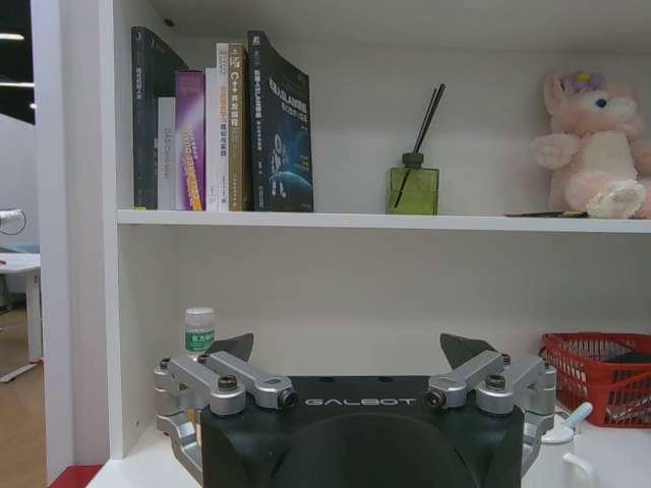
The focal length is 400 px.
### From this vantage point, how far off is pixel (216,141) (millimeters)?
573 mm.

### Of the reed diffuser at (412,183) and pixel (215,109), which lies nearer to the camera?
Pixel (215,109).

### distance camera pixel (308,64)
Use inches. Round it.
29 in.

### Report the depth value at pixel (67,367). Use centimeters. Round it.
77 cm.

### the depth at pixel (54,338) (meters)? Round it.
0.77 m.

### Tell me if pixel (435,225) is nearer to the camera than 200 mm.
No.

